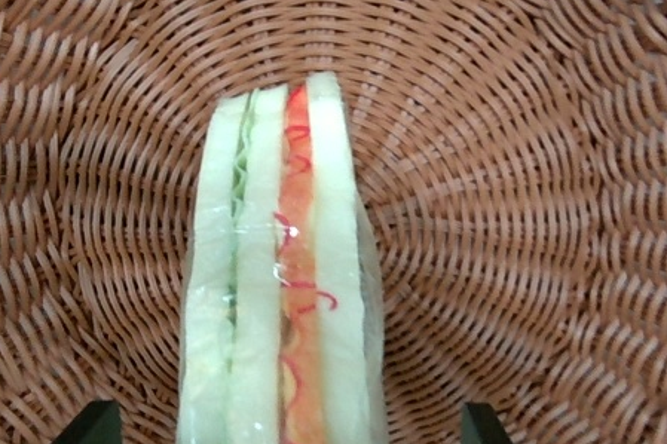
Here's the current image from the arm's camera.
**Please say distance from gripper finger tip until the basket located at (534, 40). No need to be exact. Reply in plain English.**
The basket located at (534, 40) lies roughly 0.16 m from the fingertips.

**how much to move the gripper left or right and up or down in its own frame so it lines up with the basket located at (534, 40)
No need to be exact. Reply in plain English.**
The in-plane displacement from the gripper axis to the basket located at (534, 40) amounts to 0.09 m right and 0.11 m up.

